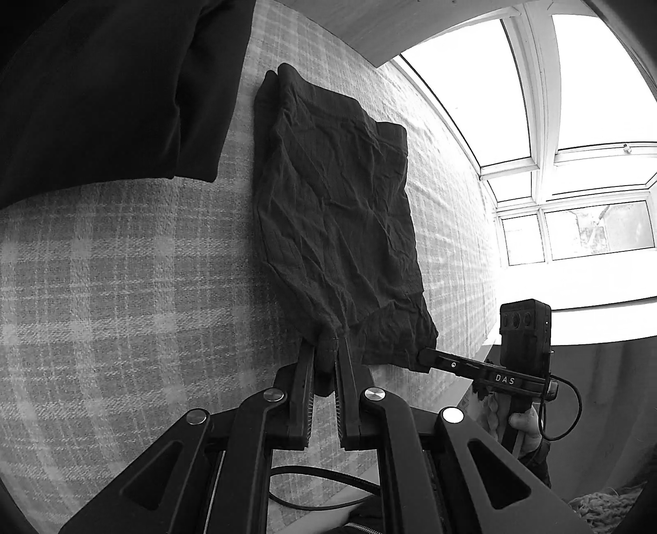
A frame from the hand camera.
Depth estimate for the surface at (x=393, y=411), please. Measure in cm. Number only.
6.8
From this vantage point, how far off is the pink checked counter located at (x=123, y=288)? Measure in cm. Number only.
10.3
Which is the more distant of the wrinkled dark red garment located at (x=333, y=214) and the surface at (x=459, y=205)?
surface at (x=459, y=205)
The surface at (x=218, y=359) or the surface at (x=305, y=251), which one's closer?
surface at (x=218, y=359)
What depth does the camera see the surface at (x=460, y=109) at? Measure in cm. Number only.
62.0
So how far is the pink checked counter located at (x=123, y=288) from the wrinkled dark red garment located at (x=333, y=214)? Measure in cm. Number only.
15.0
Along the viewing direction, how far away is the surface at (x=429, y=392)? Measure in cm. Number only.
35.4
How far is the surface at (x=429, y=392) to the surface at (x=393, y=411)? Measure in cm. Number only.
35.3
